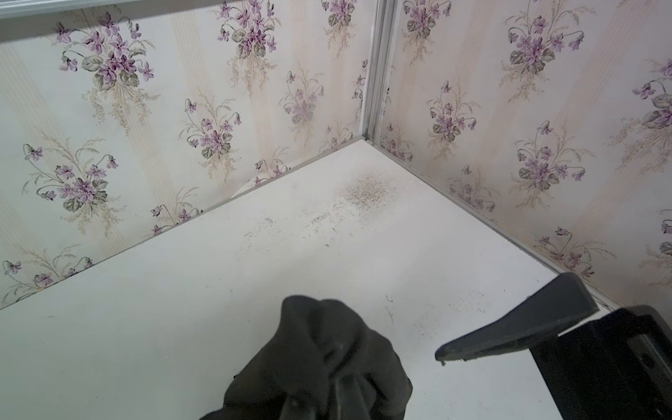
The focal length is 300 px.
Tell me whether pixel (462, 105) is closer to the camera than pixel (143, 116).
[1] Yes [2] No
[2]
Is it pixel (123, 171) or pixel (338, 82) that's farther from the camera?
[1] pixel (123, 171) [2] pixel (338, 82)
[2]
Measure pixel (143, 116) to pixel (123, 171), straight line.
[1] 2.7 cm [2] 19.1 cm [3] 5.2 cm [4] 10.0 cm
[4]
what is distance between pixel (578, 136) and pixel (338, 82)
[1] 28.1 cm [2] 49.2 cm
[2]
Is pixel (137, 244) more distant from the camera than 80 cm?
[1] No [2] Yes
[1]
What depth does the camera see pixel (578, 136) at?
[1] 53.9 cm [2] 31.8 cm [3] 154.8 cm [4] 91.4 cm
[1]
How far into the scene is pixel (274, 144), counting from the camera?
[1] 149.4 cm [2] 70.6 cm
[2]
